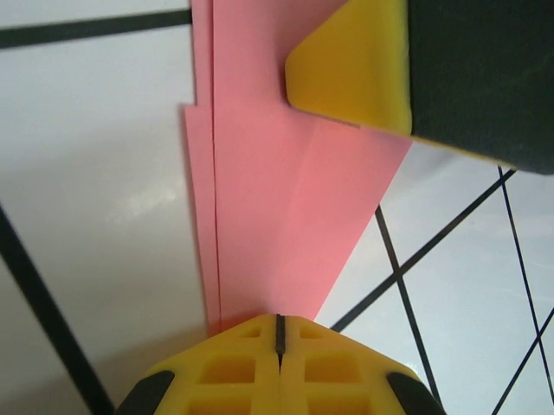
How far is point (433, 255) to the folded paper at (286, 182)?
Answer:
3.2 in.
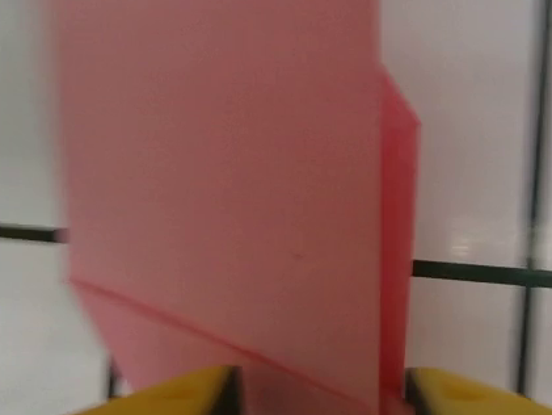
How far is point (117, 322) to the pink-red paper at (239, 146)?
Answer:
2.2 in.
